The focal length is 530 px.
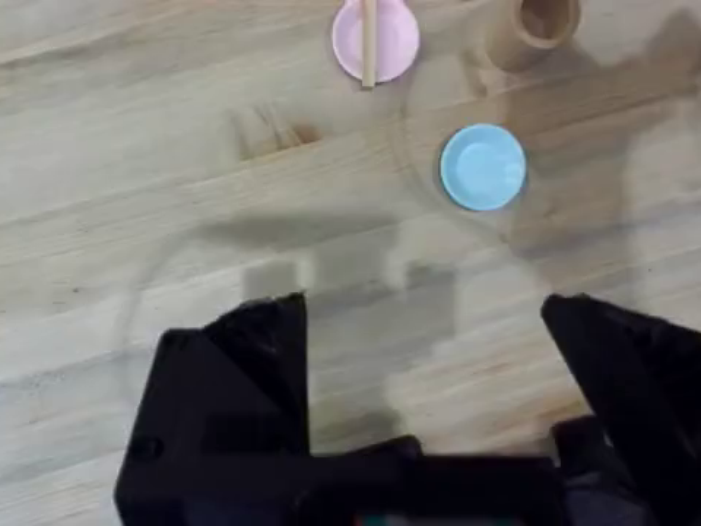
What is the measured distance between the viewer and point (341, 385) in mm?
499

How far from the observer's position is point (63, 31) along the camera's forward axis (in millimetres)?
456

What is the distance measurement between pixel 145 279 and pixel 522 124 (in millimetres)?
379

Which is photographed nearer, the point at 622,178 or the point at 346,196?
the point at 346,196

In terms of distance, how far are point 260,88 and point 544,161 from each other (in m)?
0.27

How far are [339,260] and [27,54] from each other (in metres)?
0.34

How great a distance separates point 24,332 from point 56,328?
2.9 cm

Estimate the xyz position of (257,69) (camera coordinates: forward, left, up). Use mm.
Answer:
(481, 85, 176)

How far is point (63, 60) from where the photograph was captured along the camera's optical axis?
45.7 centimetres

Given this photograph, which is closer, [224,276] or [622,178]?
[224,276]

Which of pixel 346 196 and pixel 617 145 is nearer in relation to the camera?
pixel 346 196

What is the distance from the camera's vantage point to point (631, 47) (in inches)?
20.81

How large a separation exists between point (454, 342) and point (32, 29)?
1.567 ft

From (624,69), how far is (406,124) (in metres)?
0.21

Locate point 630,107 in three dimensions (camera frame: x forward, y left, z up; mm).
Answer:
(530, -264, 147)

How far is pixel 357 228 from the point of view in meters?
0.50

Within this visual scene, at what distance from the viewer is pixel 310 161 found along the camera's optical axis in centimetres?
49.0

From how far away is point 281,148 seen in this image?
0.49 m

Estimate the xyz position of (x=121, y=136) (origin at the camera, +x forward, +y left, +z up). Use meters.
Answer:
(0.466, 0.206, 0.114)

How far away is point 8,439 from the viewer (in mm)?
457

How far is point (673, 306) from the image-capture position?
542mm
